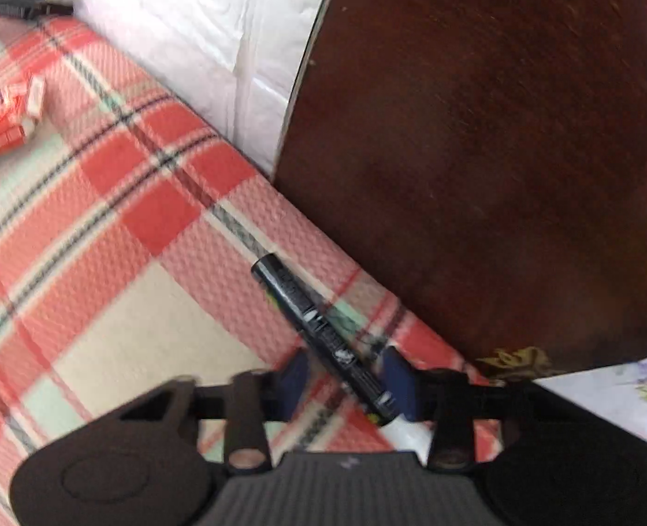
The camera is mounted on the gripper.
What's the straight distance from point [229, 55] over to point [212, 524]? Report lengths in centimeters. Use a full sentence.
The Euclidean distance from point [229, 55] to point [212, 524] measures 17.4 centimeters.
is the camera less than 14 centimeters away from the dark wooden board at [526, 164]
Yep.
Locate the black marker and estimate the distance from the camera (centimeters).
[322, 332], 15.9 centimeters
